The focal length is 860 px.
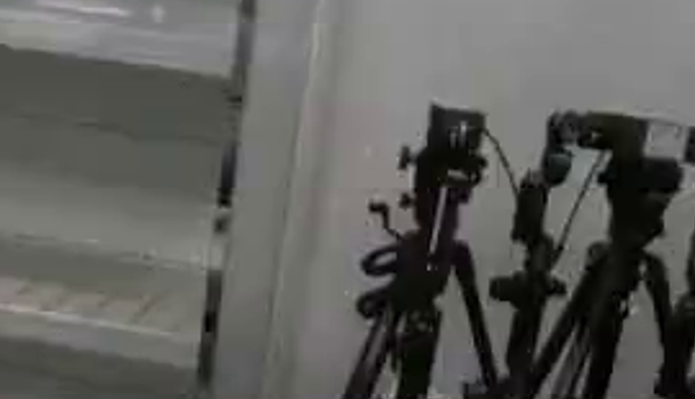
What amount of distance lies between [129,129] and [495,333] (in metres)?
0.700

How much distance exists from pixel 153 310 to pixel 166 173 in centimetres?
32.0

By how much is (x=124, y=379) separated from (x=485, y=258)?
67.5cm

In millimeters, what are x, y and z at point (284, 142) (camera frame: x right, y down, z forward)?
(-106, -90, 1429)

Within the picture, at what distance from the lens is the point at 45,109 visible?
4.726 feet

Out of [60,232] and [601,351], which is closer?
[601,351]

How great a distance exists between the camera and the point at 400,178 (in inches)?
61.32

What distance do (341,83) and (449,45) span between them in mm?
200

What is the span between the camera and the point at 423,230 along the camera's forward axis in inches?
45.81

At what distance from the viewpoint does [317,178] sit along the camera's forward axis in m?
1.550

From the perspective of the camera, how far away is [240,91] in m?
0.920

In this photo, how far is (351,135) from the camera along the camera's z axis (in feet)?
5.091

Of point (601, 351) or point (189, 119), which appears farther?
point (189, 119)

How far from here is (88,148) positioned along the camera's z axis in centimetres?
144.1

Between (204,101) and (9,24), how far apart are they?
0.416 m

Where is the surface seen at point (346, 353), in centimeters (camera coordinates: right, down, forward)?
(-0.3, 28.7, 156.5)

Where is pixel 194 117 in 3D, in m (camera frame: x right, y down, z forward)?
(-0.254, -0.133, 1.425)

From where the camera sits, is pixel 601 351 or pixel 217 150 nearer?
pixel 601 351

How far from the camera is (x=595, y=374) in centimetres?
121.1

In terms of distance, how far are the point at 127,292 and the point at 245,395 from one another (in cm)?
31.4

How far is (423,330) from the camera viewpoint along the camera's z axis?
104.8 centimetres
